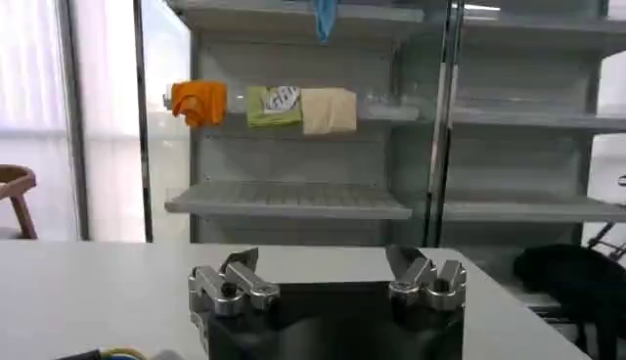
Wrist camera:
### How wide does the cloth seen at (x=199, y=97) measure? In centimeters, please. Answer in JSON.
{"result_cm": 18.3}

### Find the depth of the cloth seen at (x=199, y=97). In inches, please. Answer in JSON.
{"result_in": 43.2}

